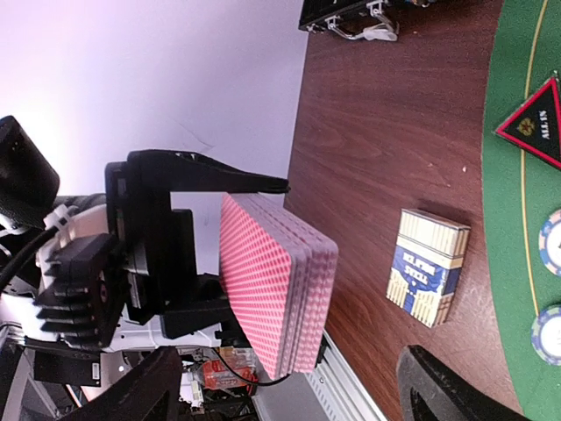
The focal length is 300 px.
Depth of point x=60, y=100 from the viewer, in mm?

I'd estimate 418 mm.

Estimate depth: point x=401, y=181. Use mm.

Depth: 286 mm.

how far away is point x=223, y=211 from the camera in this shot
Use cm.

It's roughly 16.6 cm from the lens.

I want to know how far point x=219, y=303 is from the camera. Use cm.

Around 16.5 cm.

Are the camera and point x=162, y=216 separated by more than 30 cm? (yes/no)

no

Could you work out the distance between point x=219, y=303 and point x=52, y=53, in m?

About 0.555 m, straight-line.

